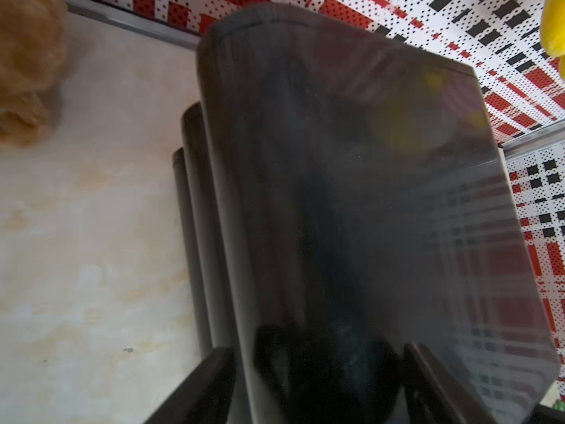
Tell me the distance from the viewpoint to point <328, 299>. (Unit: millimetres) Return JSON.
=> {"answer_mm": 88}
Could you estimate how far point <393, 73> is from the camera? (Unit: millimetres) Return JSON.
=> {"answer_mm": 140}
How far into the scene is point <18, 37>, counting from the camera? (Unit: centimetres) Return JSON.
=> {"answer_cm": 17.4}
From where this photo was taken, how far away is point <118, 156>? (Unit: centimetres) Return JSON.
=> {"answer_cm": 24.0}
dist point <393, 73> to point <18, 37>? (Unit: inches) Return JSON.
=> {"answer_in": 8.5}
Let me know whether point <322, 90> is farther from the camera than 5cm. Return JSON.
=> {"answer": true}
